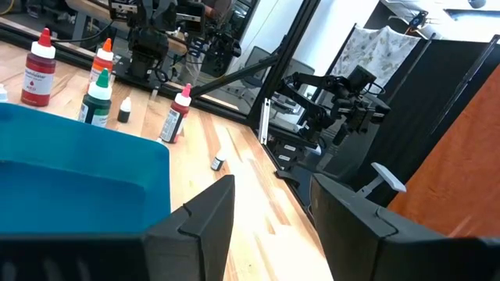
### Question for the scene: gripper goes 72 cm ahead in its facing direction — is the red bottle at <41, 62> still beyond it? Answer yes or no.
No

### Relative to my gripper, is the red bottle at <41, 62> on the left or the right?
left

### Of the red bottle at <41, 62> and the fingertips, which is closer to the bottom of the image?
The fingertips

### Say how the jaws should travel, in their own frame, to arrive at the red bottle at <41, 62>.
Left by 32.9 cm, up by 4.1 cm, forward by 29.9 cm

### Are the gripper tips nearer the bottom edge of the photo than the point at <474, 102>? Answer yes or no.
Yes

